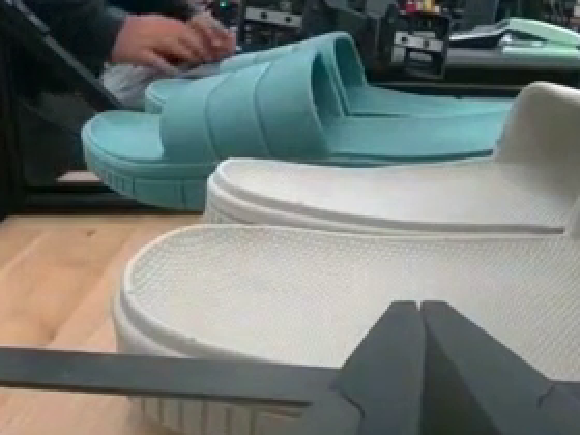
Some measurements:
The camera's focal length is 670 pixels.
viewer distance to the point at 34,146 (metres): 0.83
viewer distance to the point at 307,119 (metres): 0.31
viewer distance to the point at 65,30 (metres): 0.78
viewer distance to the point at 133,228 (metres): 0.74
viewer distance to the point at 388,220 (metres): 0.21
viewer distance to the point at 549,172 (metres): 0.26
